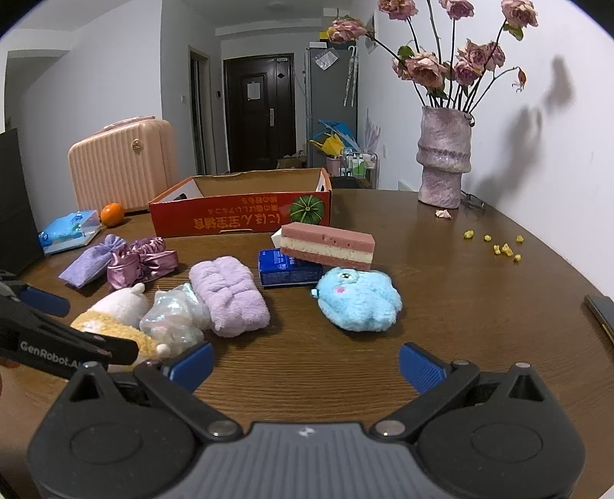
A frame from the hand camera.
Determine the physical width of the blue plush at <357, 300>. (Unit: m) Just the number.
0.090
